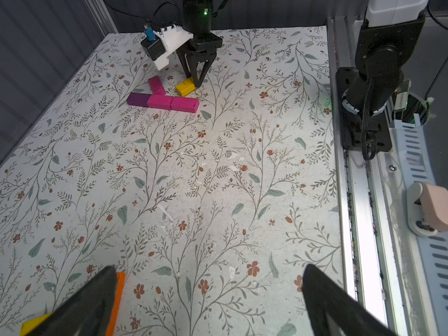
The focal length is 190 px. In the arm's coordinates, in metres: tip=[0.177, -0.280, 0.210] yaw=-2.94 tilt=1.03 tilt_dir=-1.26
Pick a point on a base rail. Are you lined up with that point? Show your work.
Base rail: at (361, 203)
Where the gripper would land if it went straight down: (232, 284)
Offset right in the image ≈ 0.200 m
Offset up in the image ≈ 0.098 m
Image right, in the arm's axes = (cos(yaw), sin(yaw)) = (cos(-2.94), sin(-2.94)) = (-0.980, -0.200)
Image up, in the arm's axes = (-sin(yaw), cos(yaw)) = (0.200, -0.980)
Move = offset right × image right + offset up × image up = 0.200 × (-0.980, -0.200) + 0.098 × (0.200, -0.980) = (-0.176, -0.136) m
Goal = tip + move = (0.177, -0.280) + (-0.176, -0.136) = (0.001, -0.416) m
Distance to move = √((-0.176)² + (-0.136)²) = 0.222 m
Lined up (within 0.02 m)? 0.222 ≥ 0.02, so no
